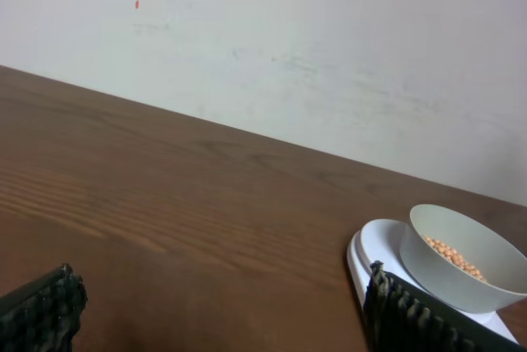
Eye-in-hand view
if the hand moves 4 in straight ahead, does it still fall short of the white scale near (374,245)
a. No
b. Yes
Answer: b. Yes
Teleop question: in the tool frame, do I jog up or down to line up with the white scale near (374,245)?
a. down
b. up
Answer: a. down
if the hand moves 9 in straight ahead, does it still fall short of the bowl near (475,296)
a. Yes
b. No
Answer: b. No
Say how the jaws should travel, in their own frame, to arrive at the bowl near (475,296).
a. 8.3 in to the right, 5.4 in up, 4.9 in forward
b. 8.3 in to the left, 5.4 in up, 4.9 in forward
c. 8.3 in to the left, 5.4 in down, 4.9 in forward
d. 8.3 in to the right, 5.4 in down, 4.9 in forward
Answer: d. 8.3 in to the right, 5.4 in down, 4.9 in forward
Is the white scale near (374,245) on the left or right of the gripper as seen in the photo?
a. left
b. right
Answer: b. right
